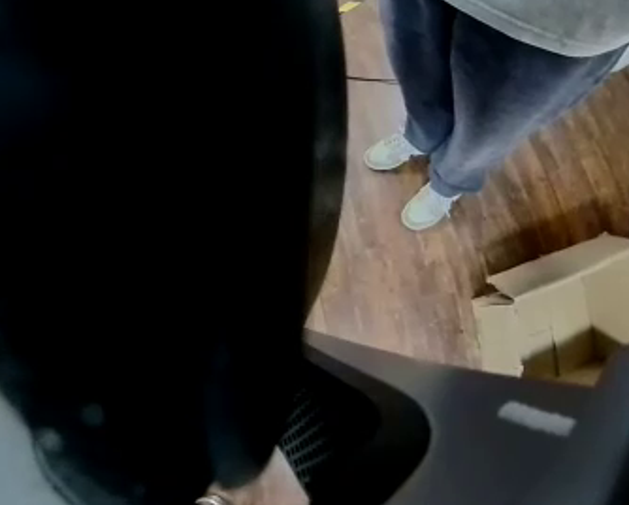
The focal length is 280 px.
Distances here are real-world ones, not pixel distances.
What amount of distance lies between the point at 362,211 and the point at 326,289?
27.4 centimetres

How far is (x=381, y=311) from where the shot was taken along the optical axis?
0.914 m

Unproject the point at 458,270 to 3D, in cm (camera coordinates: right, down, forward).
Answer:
(44.2, 6.4, 89.7)

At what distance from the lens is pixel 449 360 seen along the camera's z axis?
34.35 inches

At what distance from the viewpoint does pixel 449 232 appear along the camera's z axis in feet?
2.992

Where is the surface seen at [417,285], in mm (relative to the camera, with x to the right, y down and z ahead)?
(313, 104, 907)

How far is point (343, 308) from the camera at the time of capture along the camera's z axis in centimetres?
93.4

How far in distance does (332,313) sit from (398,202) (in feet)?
1.343

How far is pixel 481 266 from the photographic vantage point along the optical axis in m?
0.891

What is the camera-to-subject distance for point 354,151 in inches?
38.49

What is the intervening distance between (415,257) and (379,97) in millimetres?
580

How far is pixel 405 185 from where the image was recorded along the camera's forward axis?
945 millimetres

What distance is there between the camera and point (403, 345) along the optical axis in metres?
0.893

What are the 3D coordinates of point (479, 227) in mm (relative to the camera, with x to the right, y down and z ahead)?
(525, -63, 905)

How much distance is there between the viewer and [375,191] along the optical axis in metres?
0.958
